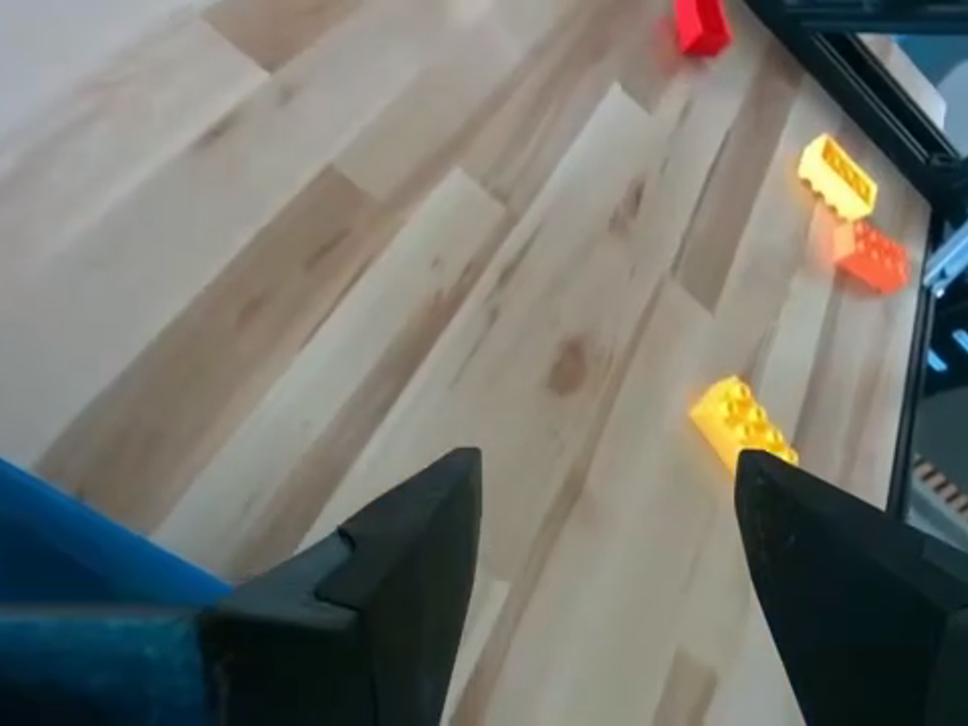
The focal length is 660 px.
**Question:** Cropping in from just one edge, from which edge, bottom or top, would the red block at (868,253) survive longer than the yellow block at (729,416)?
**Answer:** bottom

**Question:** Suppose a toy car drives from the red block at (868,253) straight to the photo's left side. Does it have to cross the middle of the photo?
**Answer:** yes

